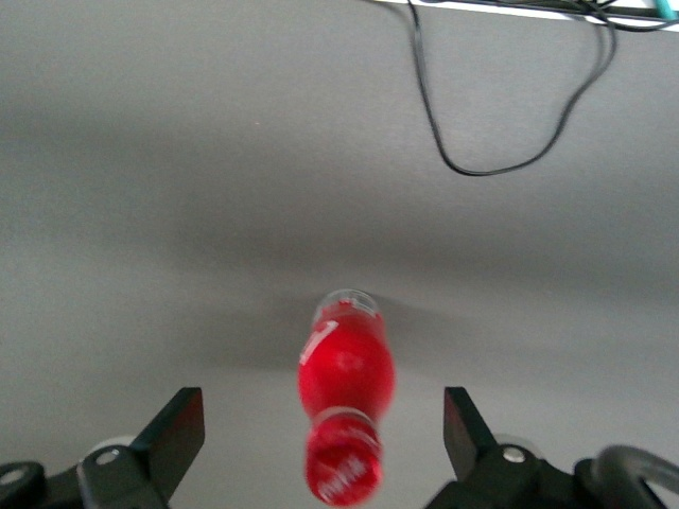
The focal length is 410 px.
How much distance separates the camera from the spot at pixel (x=402, y=278)?
a. 31.3 cm b. 57.9 cm c. 16.9 cm d. 107.1 cm
-> a
How far is the spot at pixel (x=523, y=71) from me, looking through this camera?
a. 14.6 cm b. 29.5 cm c. 7.2 cm
-> b
In this picture, how far from the camera is the spot at pixel (x=245, y=85)?
a. 8.0 cm b. 29.6 cm c. 15.4 cm
-> b
If I drew a straight line from the spot at pixel (x=402, y=278) to the spot at pixel (x=523, y=71), how long would it be?
a. 17.5 cm b. 65.2 cm c. 33.8 cm d. 125.9 cm
-> a
in the picture how much farther away the spot at pixel (x=530, y=296) is than the spot at pixel (x=201, y=424)
a. 17.6 cm b. 44.6 cm c. 28.0 cm
-> a
Estimate depth: the spot at pixel (x=462, y=21).
a. 3.0 cm b. 13.6 cm c. 29.1 cm d. 6.4 cm
-> c
Distance of the spot at pixel (x=606, y=288) from the lens?
a. 68.7 cm b. 31.4 cm c. 14.3 cm d. 6.6 cm
-> b
